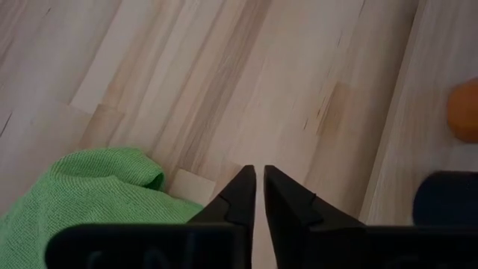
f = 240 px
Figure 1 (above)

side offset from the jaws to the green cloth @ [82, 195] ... Left: 131 millimeters.
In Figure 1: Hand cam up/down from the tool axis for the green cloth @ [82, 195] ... Down.
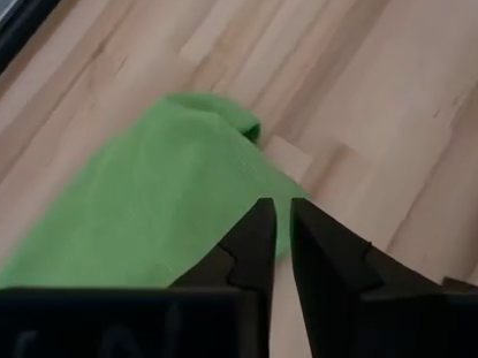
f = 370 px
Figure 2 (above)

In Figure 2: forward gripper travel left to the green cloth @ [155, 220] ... 151 millimeters.
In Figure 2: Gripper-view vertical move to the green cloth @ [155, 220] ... Down.
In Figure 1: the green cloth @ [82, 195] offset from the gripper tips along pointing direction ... 60 millimeters.
